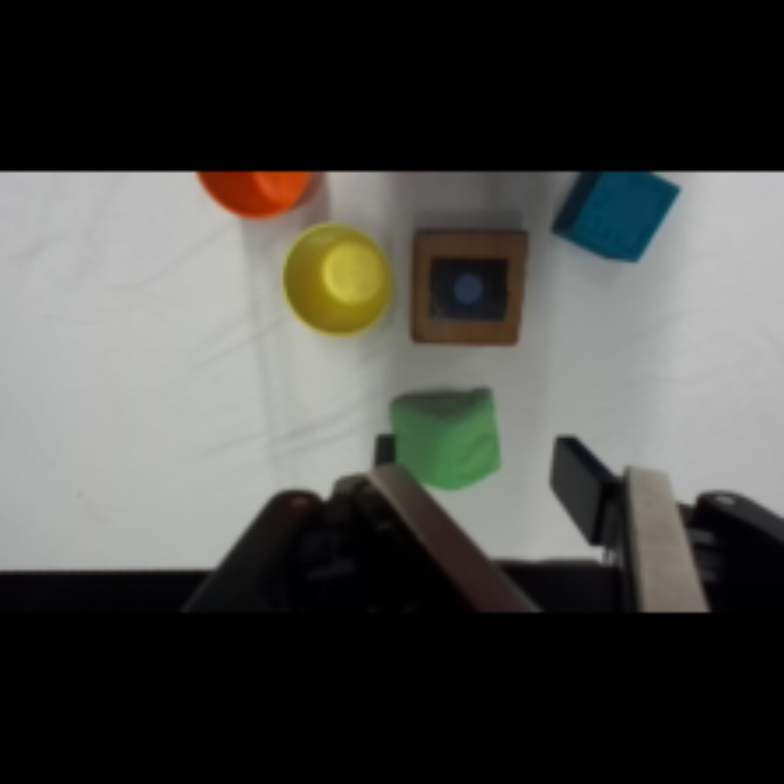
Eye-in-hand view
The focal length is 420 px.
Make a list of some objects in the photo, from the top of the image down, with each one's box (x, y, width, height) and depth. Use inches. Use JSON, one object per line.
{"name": "blue cube", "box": [553, 172, 126, 90], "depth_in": 11.8}
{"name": "yellow cup", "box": [284, 224, 108, 112], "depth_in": 14.5}
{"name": "brown wooden box", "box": [413, 231, 115, 115], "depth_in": 12.6}
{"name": "green block", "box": [388, 392, 112, 98], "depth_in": 15.0}

